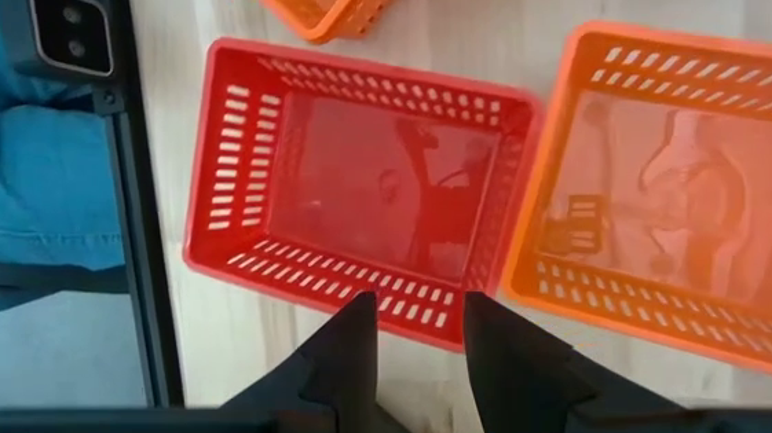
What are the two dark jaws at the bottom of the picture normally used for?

Gripping and picking up objects

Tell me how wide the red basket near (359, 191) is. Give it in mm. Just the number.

151

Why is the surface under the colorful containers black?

It isn't black; it's a pale, whitish color

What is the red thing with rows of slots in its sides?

A plastic basket

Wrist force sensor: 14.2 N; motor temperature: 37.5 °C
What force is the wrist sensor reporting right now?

14.2 N

